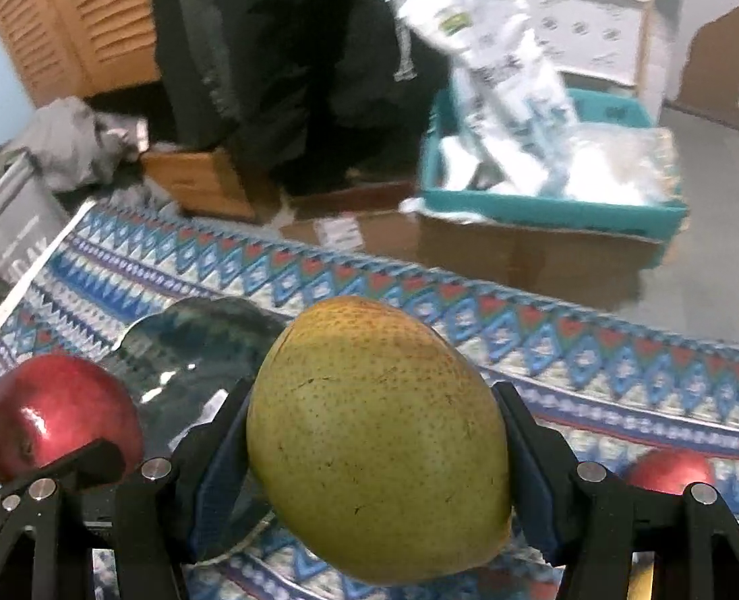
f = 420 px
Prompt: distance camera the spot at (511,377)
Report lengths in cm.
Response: 31.0 cm.

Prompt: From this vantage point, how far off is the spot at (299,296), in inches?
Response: 15.5 in.

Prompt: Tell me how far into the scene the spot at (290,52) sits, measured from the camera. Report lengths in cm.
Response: 50.1 cm.

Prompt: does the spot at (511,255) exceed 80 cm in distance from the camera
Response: No.

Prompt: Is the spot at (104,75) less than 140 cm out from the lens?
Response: Yes.

